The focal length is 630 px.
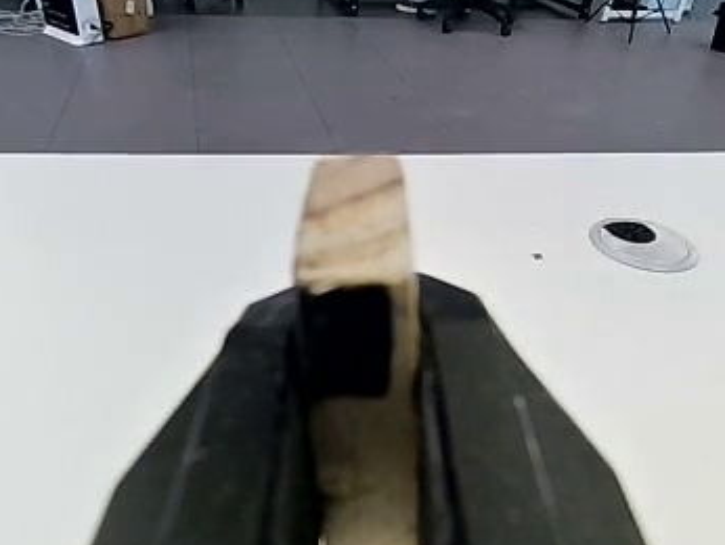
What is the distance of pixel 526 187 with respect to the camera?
1.542 ft

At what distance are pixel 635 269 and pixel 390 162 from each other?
34.4 cm

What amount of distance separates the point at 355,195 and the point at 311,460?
33 mm

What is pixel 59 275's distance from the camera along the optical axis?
0.338 metres

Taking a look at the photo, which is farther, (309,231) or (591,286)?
(591,286)

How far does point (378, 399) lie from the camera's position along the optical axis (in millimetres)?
72

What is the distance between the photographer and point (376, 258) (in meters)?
0.070

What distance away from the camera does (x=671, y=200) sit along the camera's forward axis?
471mm

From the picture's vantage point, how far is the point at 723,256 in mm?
410

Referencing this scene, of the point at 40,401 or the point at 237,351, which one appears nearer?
the point at 237,351

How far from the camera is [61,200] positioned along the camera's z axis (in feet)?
1.318

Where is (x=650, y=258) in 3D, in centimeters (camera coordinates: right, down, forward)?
(17.7, -0.9, 40.1)

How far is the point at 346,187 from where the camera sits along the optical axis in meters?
0.083

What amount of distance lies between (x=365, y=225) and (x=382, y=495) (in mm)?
34

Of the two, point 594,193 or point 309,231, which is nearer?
point 309,231

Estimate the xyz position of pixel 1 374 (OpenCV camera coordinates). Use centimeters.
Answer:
(-16.2, 4.6, 27.7)

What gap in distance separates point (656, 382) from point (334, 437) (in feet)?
0.906

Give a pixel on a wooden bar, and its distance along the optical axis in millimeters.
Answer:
(353,216), 77 millimeters
